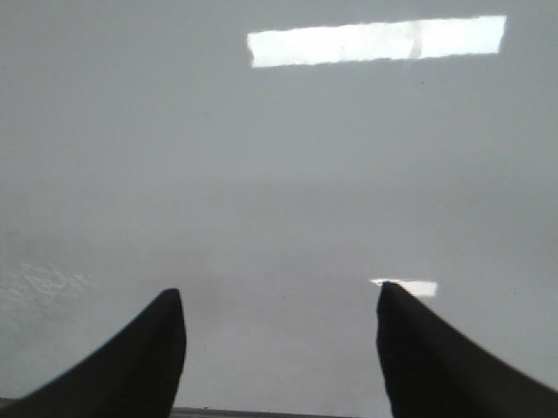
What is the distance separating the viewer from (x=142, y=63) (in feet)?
1.051

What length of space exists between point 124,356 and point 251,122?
9.61 inches

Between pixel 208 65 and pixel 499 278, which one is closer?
pixel 499 278

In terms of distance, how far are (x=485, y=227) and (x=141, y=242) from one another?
0.769 ft

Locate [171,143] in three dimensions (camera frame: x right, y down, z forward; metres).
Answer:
(-0.078, -0.047, 0.316)

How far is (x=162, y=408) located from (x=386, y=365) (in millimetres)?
53

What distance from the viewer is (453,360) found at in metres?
0.078

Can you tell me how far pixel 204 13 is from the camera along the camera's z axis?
315 mm

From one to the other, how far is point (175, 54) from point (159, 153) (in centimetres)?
7.3

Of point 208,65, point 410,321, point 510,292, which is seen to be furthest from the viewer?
point 208,65

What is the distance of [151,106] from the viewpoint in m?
0.318

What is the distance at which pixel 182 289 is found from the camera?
1.015ft

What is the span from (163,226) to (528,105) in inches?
10.21

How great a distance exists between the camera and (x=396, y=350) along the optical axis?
10.1cm

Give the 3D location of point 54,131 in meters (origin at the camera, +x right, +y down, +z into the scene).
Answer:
(-0.166, -0.057, 0.327)

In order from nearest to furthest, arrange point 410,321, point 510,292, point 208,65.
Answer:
1. point 410,321
2. point 510,292
3. point 208,65

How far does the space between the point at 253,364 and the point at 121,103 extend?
20.9 centimetres

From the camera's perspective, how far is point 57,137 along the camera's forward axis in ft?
1.072

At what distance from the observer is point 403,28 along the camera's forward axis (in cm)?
29.7

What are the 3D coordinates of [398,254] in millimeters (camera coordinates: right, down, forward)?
(79, 30, 292)

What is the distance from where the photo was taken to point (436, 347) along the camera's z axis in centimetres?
8.3

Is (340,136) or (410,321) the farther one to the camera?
(340,136)

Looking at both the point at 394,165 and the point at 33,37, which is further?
the point at 33,37
